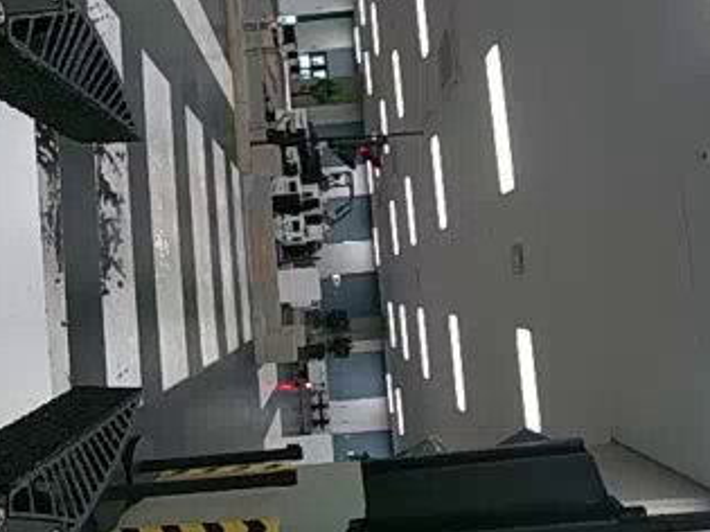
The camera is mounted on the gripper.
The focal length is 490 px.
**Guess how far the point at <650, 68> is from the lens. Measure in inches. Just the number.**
96.1

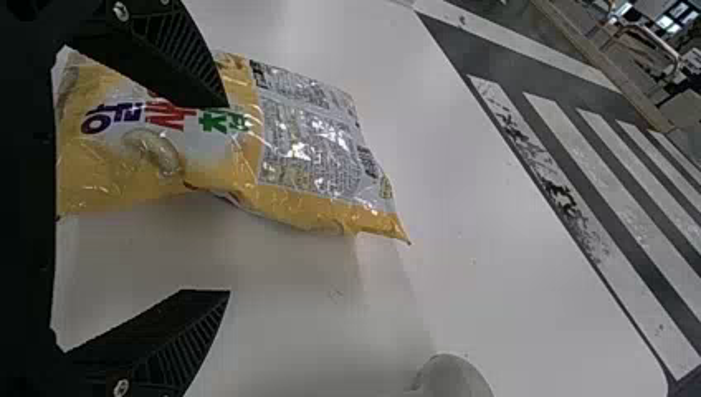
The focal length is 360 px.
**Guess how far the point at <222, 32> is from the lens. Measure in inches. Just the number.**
16.0

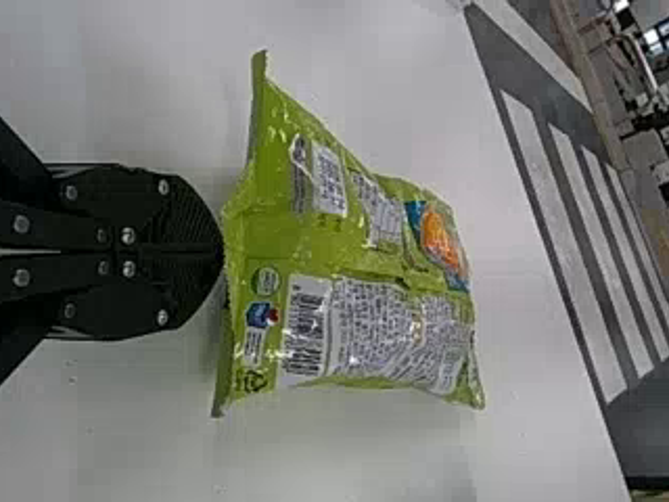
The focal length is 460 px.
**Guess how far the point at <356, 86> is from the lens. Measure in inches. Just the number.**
15.9

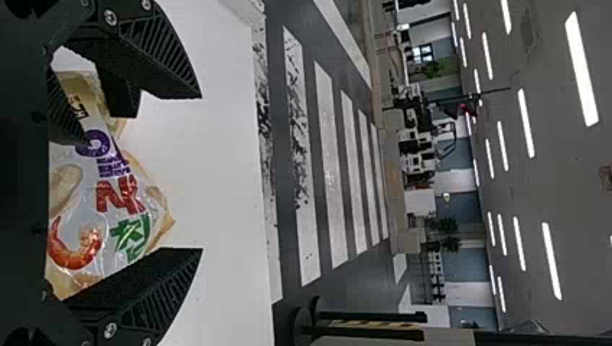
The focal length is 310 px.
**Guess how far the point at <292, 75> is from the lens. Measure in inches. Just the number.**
112.7

